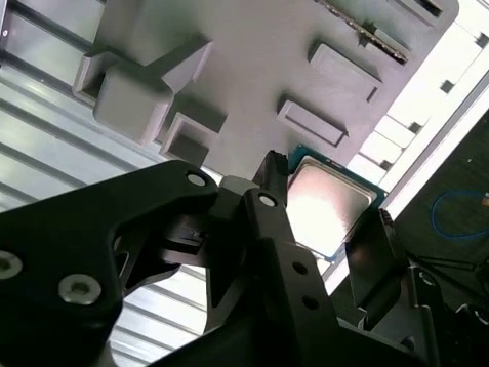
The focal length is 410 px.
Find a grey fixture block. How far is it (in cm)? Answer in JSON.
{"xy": [327, 59], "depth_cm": 29.5}
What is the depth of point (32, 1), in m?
0.291
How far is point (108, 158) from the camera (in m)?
0.355
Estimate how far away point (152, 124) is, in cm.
19.1
